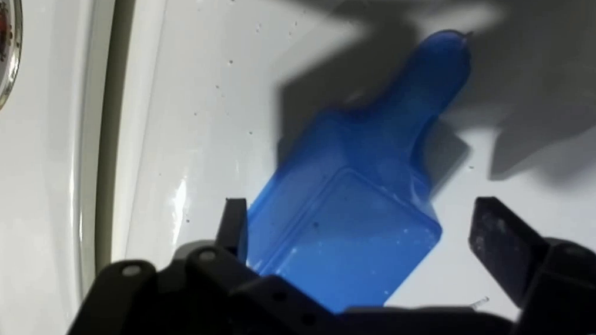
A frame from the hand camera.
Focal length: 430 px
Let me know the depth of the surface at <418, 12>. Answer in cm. Approximately 16.9 cm.
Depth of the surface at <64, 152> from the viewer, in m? Approximately 0.202 m.
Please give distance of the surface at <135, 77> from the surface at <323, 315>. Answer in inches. Approximately 6.3 in.
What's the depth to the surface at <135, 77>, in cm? Approximately 20.3 cm.
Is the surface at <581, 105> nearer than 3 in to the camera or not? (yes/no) No.
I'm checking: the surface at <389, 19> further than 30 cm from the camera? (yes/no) No.
